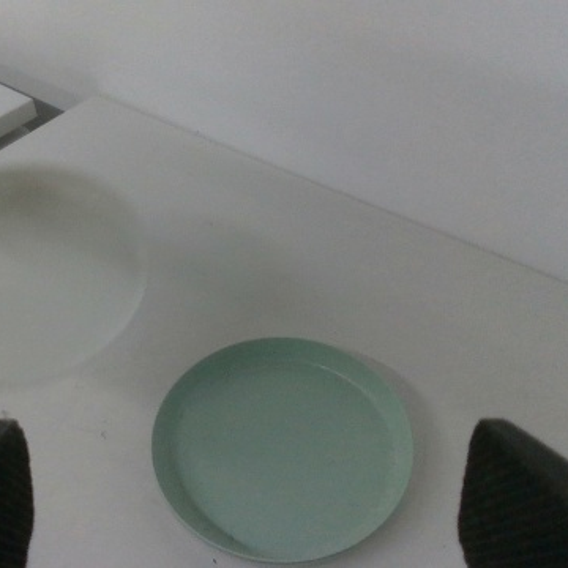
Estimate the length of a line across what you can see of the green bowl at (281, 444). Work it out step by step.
Real span ≈ 18.6 cm
Edges: (153, 450), (412, 450)
Span in pixels = 412 - 153 = 259 px
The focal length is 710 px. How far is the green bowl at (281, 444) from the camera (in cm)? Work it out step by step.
Distance from the camera = focal length × real span / span in pixels = 710 × 18.6 / 259 = 51.0 cm
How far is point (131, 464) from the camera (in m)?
0.528
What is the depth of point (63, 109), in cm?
95.3
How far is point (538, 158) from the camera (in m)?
0.577
